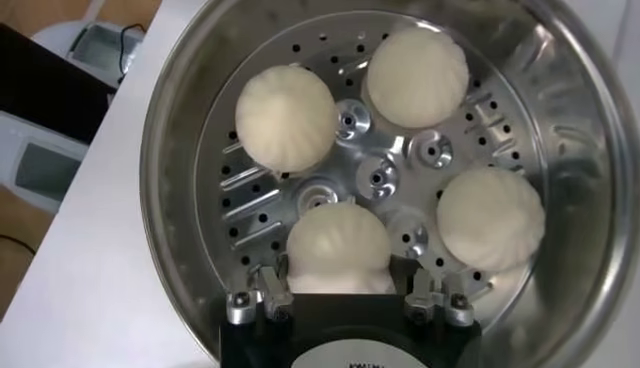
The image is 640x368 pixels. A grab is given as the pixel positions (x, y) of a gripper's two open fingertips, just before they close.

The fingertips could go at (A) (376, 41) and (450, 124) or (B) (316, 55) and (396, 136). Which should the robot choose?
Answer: A

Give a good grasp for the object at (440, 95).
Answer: [[368, 47], [456, 119]]

